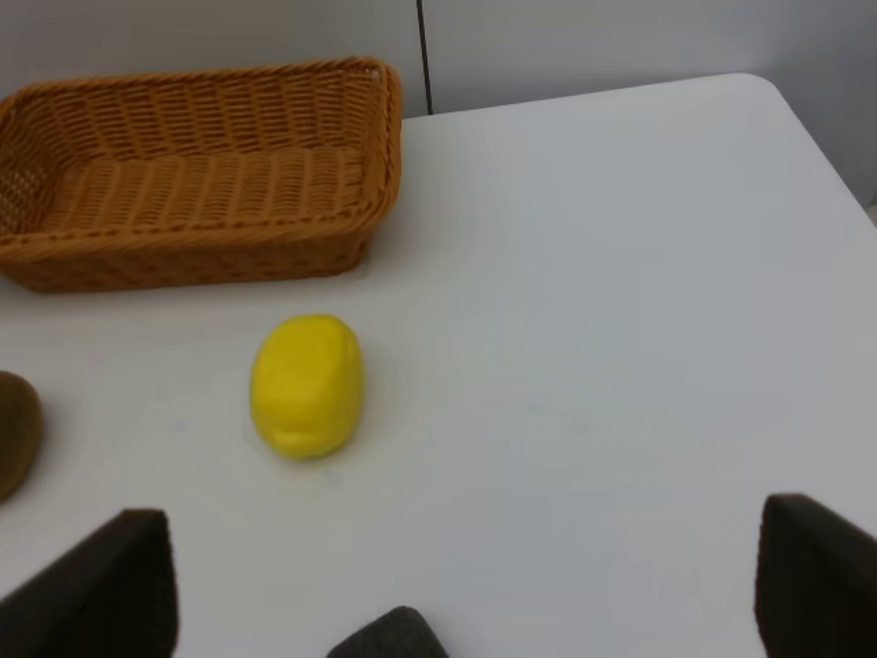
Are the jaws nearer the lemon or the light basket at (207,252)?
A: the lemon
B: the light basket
A
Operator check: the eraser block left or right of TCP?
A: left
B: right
A
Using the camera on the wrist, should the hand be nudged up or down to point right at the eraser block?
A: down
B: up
A
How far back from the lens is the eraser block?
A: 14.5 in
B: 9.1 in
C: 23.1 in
A
